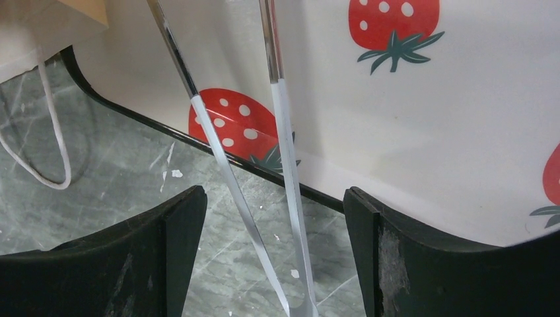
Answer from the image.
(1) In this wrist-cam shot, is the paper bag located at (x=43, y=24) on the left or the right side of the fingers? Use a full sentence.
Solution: With respect to the fingers, the paper bag located at (x=43, y=24) is located on the left.
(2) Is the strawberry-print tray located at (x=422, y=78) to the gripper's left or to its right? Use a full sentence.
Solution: To bring the tool in line with the strawberry-print tray located at (x=422, y=78), nudge it right.
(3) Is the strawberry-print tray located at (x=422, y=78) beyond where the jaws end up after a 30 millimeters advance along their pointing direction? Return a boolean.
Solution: True
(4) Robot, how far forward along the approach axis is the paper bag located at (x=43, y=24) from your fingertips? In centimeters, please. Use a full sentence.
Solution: The approach-axis offset between the TCP and the paper bag located at (x=43, y=24) is 12.3 centimeters.
